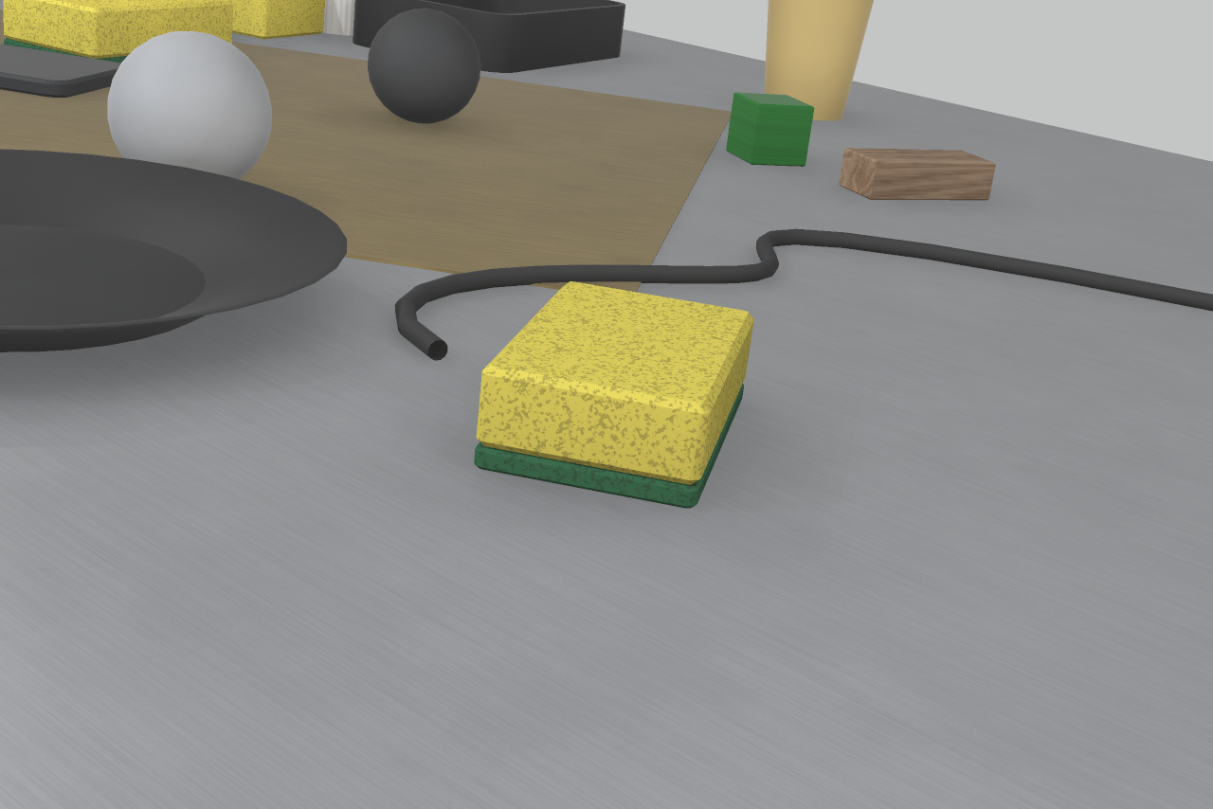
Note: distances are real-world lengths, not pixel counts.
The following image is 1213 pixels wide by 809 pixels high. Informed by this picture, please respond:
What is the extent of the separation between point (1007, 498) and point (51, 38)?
2.069 ft

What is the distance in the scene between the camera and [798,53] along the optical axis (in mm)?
949

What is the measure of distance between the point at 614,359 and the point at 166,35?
0.29 meters

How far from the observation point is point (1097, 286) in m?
0.65

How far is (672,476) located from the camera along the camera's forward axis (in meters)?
0.39

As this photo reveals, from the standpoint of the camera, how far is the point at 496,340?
50.2cm

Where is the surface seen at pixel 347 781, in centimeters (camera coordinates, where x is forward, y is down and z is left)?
(27.2, 6.4, 4.4)

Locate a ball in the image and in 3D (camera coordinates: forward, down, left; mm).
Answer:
(424, 65), at (777, -165, 89)

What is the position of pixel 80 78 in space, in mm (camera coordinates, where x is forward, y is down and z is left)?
(782, -160, 258)

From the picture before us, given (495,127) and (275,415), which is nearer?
(275,415)

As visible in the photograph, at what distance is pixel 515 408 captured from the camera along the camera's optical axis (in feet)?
1.30

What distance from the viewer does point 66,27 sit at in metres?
0.85

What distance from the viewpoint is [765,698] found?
12.33 inches

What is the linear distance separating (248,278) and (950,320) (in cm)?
25.2

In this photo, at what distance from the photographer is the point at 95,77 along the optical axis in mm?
793

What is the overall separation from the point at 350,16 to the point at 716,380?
0.74 metres

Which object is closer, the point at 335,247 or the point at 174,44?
the point at 335,247

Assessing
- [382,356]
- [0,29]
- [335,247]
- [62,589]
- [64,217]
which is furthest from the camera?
[0,29]
